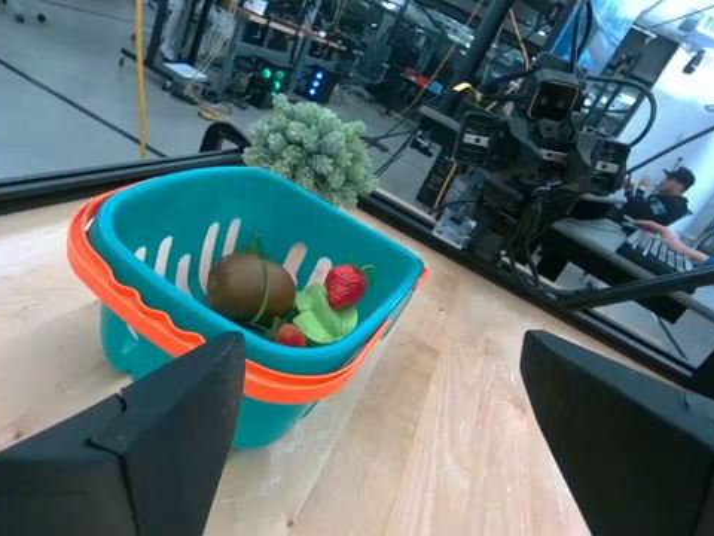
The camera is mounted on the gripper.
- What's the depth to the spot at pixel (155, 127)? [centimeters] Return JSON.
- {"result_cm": 317.7}
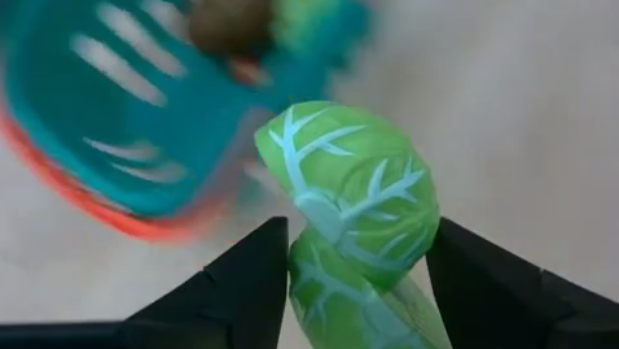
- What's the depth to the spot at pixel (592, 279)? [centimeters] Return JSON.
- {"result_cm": 23.0}
